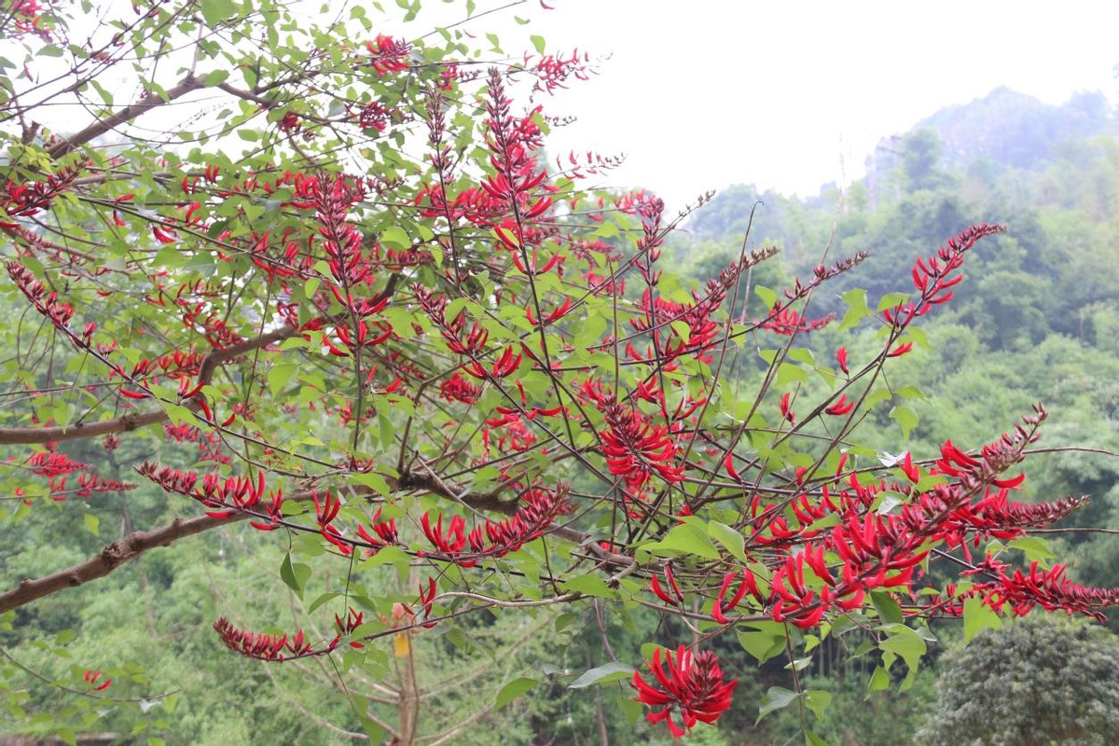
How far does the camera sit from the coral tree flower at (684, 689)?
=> Approximately 924 mm.
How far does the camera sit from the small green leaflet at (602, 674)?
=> Approximately 969 mm.
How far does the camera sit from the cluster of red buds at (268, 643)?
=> Approximately 1284 mm.
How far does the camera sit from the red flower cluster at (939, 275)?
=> Approximately 1135 mm.
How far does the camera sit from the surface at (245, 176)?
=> Approximately 1897 mm.
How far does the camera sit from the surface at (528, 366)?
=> Approximately 1266 mm.
